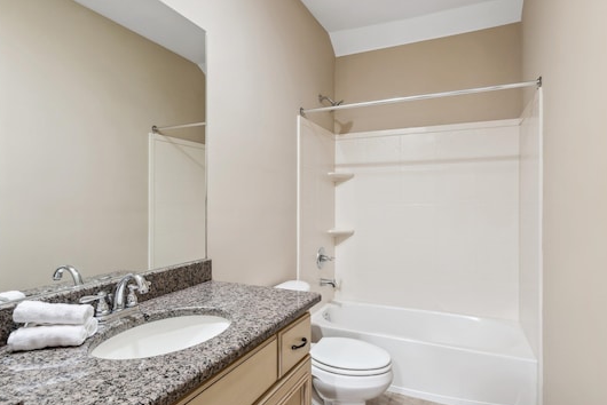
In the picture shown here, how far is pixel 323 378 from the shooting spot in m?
1.77

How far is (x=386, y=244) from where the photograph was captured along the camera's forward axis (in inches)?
115

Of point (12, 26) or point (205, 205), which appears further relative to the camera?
point (205, 205)

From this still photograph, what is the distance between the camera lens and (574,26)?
1.26 m

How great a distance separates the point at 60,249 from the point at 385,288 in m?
2.41

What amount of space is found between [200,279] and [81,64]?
0.92 m

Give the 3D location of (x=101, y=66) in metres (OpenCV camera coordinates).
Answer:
(-0.68, -0.46, 1.17)

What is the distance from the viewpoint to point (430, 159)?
9.00 ft

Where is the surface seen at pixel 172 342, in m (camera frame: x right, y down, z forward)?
(-0.42, 0.45, 1.14)

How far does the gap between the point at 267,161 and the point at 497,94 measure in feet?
6.13

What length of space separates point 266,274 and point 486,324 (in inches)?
66.4

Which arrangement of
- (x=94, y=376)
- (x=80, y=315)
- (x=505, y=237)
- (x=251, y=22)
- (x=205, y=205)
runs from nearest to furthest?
(x=94, y=376) → (x=80, y=315) → (x=205, y=205) → (x=251, y=22) → (x=505, y=237)

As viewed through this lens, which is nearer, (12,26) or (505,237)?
(12,26)

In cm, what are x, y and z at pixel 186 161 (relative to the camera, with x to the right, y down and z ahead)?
(-51, -18, 150)

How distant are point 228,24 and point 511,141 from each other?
7.02ft

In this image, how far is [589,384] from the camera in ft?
3.81

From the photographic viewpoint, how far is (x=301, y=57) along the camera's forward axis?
98.0 inches

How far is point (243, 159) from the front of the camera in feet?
6.02

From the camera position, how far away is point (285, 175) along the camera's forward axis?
2.28 m

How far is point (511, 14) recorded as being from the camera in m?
2.45

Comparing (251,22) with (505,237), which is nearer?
(251,22)

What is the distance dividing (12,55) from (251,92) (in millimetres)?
1101

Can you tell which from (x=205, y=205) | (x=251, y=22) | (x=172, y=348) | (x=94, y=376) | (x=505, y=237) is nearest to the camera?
(x=94, y=376)
